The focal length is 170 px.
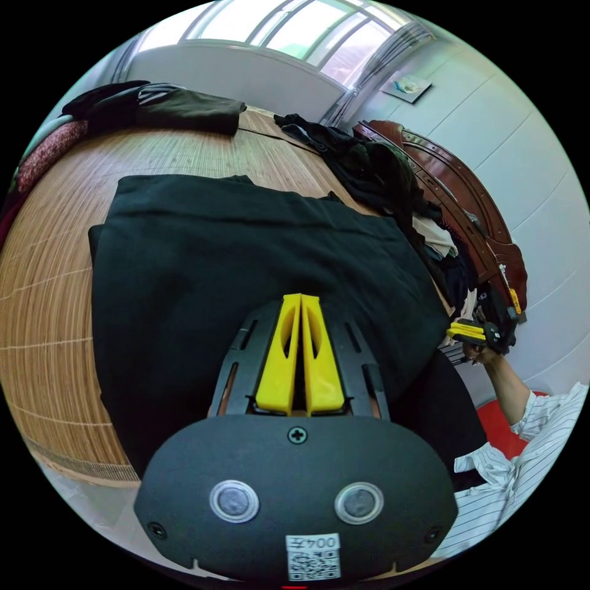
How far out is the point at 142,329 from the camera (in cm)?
7.8

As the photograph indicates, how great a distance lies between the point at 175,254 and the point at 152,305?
1.79 inches

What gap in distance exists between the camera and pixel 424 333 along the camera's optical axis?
23.1 cm

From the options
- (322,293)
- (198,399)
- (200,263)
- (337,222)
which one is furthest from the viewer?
(337,222)

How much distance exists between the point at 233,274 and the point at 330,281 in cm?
10.1

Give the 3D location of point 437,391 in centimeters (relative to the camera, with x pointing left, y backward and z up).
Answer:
(-25.0, -22.4, -16.2)

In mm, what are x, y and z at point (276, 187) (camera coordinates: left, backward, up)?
(36, -254, 191)

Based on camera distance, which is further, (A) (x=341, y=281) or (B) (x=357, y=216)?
(B) (x=357, y=216)

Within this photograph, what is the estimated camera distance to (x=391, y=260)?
0.292 m

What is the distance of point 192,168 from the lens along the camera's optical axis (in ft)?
0.622

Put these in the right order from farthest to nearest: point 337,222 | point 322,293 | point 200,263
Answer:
point 337,222
point 322,293
point 200,263

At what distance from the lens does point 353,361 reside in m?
0.077

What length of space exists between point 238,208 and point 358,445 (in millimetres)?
206

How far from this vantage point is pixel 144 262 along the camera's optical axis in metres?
0.091

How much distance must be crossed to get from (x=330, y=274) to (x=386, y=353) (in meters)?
0.109

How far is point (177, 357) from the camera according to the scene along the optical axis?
8.7cm

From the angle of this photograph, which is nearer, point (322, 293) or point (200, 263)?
point (200, 263)

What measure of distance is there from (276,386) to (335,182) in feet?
1.707

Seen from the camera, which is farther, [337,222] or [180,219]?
[337,222]

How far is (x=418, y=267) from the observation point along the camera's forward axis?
1.094ft

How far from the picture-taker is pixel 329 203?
10.94 inches

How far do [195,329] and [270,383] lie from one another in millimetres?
66

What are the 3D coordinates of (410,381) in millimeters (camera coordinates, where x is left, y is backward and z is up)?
(-142, -178, -101)
